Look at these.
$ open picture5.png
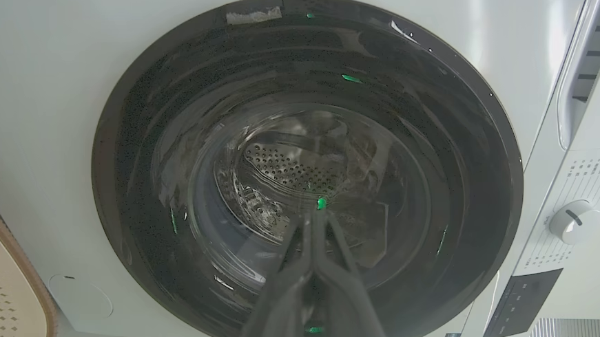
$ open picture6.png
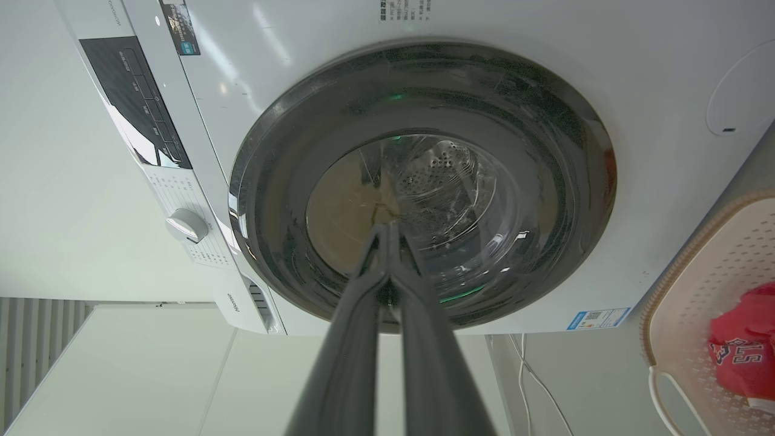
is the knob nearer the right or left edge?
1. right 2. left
2.
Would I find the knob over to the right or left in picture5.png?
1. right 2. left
1.
